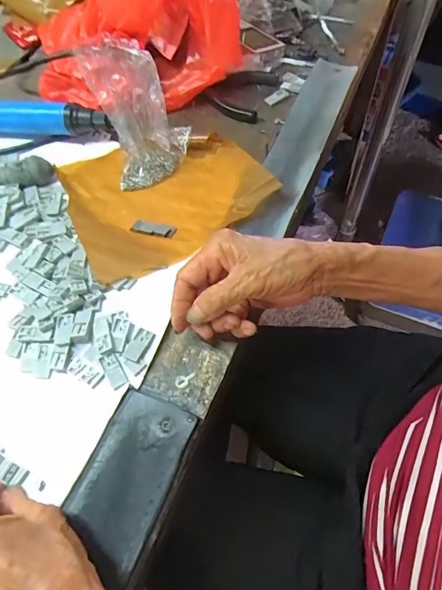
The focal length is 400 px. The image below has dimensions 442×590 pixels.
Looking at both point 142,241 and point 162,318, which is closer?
point 162,318

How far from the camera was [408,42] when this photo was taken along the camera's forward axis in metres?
0.805

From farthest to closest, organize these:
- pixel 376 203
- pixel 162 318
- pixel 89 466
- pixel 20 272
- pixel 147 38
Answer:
pixel 376 203
pixel 147 38
pixel 20 272
pixel 162 318
pixel 89 466

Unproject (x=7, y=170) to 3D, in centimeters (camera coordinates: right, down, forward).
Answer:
(-23.0, -13.3, 42.9)

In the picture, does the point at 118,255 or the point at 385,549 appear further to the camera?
the point at 118,255

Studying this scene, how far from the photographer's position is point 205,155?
0.450 meters

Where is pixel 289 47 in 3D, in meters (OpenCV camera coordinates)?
(0.098, -0.352, 0.568)

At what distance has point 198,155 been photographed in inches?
17.81

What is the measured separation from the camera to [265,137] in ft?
1.538

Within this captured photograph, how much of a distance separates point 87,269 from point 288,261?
183mm

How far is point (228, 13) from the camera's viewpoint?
47.9cm

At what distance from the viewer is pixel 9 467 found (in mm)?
284

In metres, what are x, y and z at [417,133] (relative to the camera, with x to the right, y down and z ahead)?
(0.738, -0.608, 1.499)

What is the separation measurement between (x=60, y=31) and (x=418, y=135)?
4.465 ft

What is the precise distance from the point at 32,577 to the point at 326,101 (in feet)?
1.712

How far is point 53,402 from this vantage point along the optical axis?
0.311 metres

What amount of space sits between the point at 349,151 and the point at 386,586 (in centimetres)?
117.2

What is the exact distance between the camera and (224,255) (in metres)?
0.290

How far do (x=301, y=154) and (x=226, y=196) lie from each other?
103 mm

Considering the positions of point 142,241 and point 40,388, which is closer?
point 40,388

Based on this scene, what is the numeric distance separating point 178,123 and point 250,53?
126 millimetres

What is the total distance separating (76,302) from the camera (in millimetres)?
335

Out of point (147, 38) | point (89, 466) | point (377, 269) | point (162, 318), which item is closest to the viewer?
point (89, 466)
